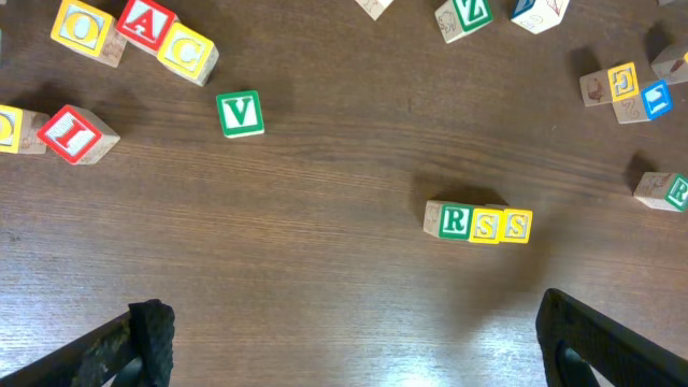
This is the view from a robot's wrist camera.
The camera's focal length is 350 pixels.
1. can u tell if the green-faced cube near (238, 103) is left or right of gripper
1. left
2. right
1. left
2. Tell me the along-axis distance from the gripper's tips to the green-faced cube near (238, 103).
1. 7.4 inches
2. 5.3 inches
1. 7.4 inches
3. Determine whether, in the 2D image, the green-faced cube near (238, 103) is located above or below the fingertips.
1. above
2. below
1. above
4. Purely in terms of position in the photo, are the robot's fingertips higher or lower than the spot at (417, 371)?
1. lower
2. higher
2. higher
